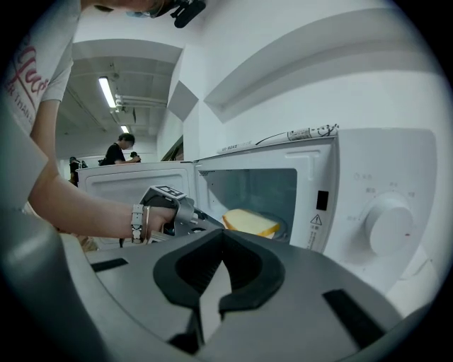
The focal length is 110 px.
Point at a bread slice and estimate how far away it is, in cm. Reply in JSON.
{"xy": [249, 221], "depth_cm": 26.7}
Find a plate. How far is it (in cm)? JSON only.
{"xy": [282, 228], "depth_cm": 27.3}
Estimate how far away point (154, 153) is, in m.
4.112
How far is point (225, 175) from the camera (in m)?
0.418
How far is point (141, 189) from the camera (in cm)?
25.2
